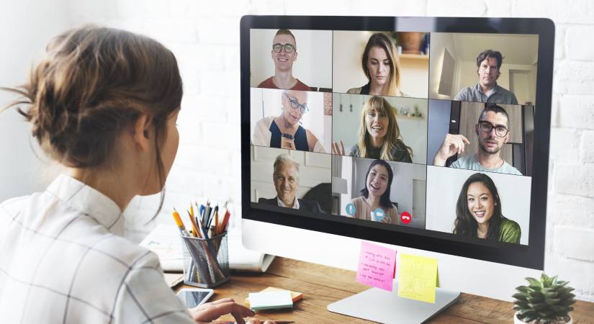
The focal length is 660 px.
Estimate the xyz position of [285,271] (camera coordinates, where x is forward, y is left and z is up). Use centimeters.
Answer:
(148, 3, -24)

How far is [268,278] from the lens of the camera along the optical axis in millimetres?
1442

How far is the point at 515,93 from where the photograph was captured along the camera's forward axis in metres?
1.05

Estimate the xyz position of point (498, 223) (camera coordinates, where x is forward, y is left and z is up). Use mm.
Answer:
(1101, -334, -102)

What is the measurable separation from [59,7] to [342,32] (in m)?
1.21

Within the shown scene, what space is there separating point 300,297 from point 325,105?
0.39 metres

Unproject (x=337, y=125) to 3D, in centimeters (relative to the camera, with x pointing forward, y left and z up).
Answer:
(122, -7, 7)

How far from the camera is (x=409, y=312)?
4.06ft

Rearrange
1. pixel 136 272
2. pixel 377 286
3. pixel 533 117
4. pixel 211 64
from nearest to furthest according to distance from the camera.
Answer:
1. pixel 136 272
2. pixel 533 117
3. pixel 377 286
4. pixel 211 64

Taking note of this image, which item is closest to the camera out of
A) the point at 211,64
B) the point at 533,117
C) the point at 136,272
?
the point at 136,272

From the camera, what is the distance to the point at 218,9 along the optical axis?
5.90ft

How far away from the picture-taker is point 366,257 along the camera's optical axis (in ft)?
4.08

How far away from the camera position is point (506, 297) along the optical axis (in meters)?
1.12

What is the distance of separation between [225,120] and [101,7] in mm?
552

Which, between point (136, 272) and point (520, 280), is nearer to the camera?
point (136, 272)

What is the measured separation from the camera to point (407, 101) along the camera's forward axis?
114 centimetres

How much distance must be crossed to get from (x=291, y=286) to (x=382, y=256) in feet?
0.83

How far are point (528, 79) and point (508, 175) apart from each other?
0.52 ft

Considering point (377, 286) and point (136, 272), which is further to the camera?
point (377, 286)

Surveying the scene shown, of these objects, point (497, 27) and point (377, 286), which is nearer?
point (497, 27)

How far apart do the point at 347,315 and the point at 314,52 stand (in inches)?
19.4

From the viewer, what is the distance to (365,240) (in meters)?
1.24

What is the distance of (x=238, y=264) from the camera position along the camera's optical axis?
1.45 metres
